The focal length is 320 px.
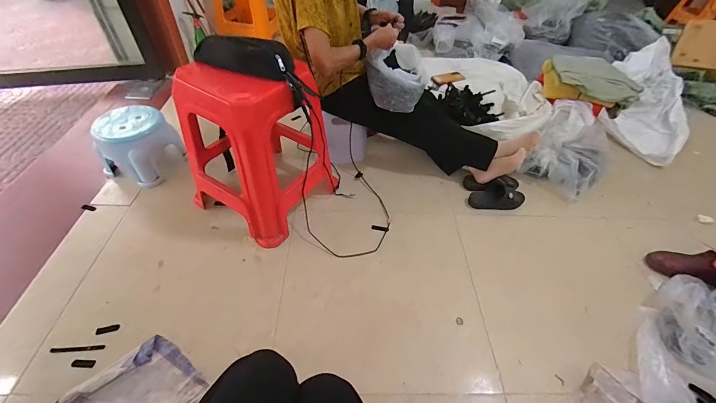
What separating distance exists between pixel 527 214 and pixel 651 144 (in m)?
0.785

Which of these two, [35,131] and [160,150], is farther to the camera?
[35,131]

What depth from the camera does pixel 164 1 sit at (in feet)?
5.085

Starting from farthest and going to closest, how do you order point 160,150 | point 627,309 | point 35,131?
1. point 35,131
2. point 160,150
3. point 627,309

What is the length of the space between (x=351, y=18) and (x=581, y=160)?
100.2cm

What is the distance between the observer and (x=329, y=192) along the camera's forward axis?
1174mm

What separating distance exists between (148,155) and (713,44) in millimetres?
2709

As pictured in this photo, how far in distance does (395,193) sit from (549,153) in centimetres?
62.1

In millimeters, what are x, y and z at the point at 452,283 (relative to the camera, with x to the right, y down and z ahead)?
(294, 254, 981)

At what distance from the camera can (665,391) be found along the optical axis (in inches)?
30.51

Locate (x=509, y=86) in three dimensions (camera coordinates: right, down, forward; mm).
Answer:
(681, -516, 1427)

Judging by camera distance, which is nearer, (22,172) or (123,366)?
(123,366)

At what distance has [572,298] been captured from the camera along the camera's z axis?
97.7cm

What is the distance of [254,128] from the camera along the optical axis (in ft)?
2.645

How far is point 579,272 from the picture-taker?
3.414 ft

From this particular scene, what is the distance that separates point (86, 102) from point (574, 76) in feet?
7.112

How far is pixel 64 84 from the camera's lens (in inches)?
58.95

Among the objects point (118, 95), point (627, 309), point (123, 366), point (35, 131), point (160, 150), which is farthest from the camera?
point (118, 95)

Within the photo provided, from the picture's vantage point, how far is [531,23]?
1955 mm

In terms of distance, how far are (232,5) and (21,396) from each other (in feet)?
7.338

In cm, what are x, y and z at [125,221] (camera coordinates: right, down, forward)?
(-77.1, 6.6, 105.1)

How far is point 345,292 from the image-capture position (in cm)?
94.5

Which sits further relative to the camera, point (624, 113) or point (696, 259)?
point (624, 113)
